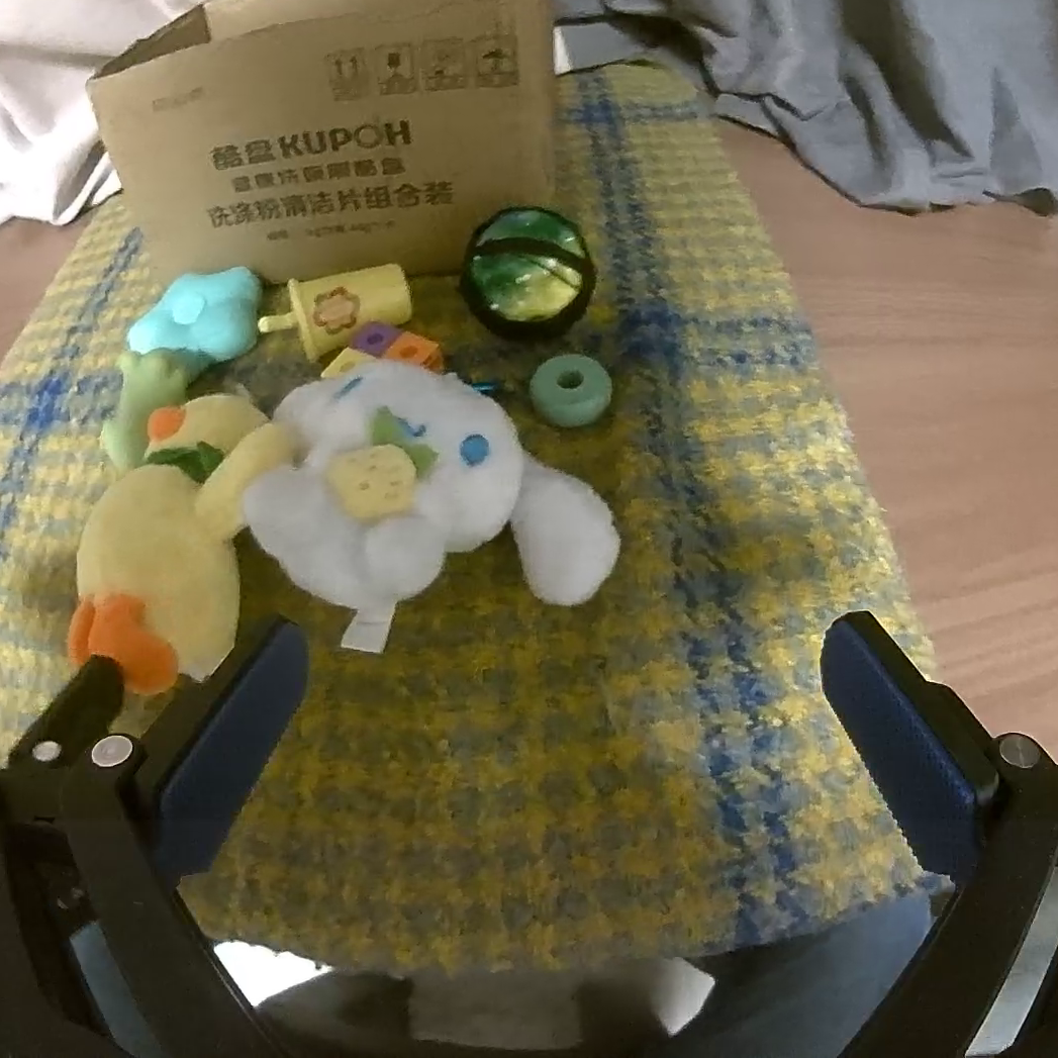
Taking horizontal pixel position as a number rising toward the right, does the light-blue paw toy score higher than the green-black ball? no
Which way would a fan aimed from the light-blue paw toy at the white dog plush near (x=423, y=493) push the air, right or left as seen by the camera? right
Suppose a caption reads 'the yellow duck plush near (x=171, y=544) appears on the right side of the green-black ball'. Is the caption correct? no
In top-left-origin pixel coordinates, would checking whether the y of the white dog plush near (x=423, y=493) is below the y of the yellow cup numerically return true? no
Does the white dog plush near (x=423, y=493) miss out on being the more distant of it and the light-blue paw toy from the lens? yes
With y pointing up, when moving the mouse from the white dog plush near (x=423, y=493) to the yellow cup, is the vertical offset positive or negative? positive
